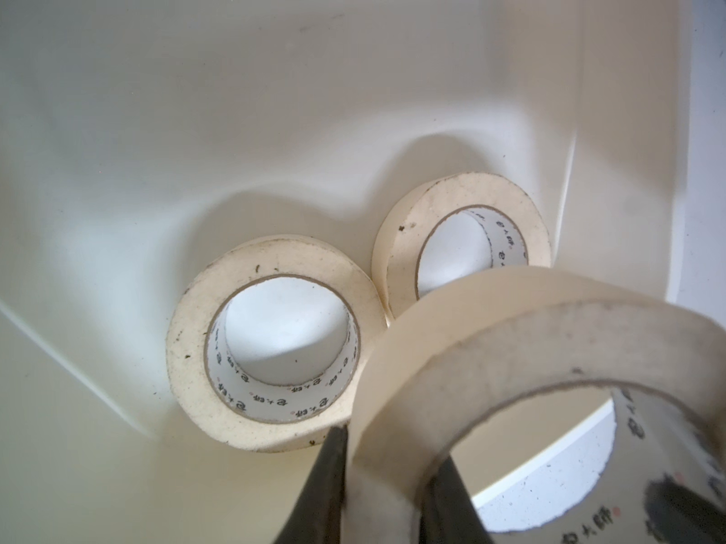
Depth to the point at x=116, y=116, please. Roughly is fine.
The distance from the camera to the point at x=116, y=116 is 16 cm.
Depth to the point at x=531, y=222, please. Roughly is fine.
The distance from the camera to the point at x=531, y=222 is 18 cm.
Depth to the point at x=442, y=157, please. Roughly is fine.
The distance from the camera to the point at x=442, y=157 is 20 cm.
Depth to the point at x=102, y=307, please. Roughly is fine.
The distance from the camera to the point at x=102, y=307 is 18 cm.
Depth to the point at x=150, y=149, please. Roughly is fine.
The distance from the camera to the point at x=150, y=149 is 17 cm.
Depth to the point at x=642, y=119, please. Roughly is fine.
The distance from the camera to the point at x=642, y=119 is 16 cm.
